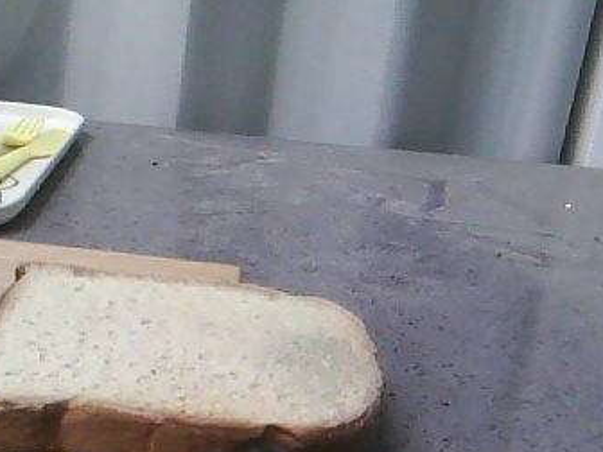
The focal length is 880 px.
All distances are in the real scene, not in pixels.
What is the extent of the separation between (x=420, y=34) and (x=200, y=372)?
52.3 cm

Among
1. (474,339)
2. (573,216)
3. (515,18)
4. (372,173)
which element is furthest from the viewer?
(515,18)

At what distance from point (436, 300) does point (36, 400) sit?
244 millimetres

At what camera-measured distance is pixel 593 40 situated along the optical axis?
751 millimetres

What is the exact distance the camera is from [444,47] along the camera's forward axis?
2.509 ft

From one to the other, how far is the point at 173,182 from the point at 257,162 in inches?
3.58

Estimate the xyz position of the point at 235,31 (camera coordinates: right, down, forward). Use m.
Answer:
(-0.056, -0.163, 0.752)

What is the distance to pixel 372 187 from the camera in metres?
0.635

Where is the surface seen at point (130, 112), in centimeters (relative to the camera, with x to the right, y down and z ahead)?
(-15.0, -9.9, 76.9)

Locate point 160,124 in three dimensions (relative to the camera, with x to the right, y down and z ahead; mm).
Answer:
(-122, -88, 763)

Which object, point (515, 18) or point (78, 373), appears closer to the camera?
point (78, 373)

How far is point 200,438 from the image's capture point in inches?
9.92

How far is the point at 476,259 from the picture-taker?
51.5 cm

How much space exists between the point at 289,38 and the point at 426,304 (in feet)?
1.262

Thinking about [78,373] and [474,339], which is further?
[474,339]

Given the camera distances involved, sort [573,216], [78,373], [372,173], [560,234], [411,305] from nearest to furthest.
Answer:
[78,373], [411,305], [560,234], [573,216], [372,173]

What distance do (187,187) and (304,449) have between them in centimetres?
34.5

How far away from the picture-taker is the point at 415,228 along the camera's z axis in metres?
0.557

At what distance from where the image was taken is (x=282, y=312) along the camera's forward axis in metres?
0.331

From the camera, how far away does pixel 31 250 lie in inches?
15.78

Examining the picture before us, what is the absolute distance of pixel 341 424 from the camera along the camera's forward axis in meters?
0.263

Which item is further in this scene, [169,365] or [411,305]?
[411,305]

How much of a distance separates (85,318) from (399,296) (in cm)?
18.8
